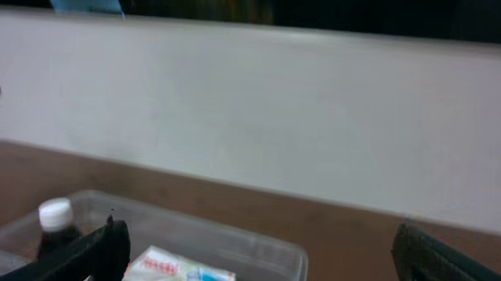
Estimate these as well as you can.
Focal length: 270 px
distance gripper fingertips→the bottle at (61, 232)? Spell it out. Twelve inches
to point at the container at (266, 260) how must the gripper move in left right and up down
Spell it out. Right zero inches; down seven inches
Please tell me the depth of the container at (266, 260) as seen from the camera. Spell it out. Twelve inches
